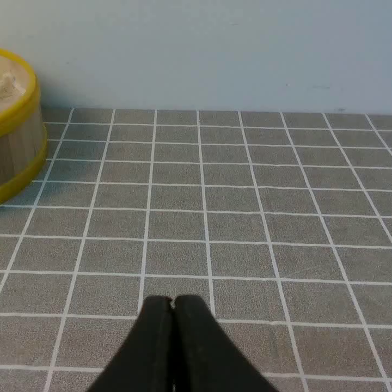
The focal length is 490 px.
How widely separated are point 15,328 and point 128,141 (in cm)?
24.9

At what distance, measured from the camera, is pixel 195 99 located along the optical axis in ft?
1.853

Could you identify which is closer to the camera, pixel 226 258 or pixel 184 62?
pixel 226 258

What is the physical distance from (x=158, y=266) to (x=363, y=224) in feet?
0.564

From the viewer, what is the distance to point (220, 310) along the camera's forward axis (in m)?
0.316

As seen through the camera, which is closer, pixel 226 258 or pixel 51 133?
pixel 226 258

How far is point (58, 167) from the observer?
17.45 inches

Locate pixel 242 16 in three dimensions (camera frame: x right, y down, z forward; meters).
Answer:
(0.047, -0.182, 0.512)

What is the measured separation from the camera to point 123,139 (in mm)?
498

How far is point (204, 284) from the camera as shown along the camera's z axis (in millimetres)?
335

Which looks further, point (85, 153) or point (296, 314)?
point (85, 153)

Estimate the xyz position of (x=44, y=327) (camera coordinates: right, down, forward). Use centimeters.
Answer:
(-9.2, 8.0, 29.2)

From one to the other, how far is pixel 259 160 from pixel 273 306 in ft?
0.619

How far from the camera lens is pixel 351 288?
13.55 inches

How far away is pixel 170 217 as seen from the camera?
395 mm

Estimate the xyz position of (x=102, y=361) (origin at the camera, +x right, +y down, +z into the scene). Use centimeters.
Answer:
(-5.3, 9.4, 27.6)

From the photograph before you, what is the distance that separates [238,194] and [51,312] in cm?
19.5

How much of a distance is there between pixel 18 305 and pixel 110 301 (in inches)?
2.31

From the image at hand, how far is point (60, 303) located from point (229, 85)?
1.107 feet

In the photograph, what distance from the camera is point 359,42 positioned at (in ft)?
1.759

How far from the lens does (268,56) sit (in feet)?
1.771
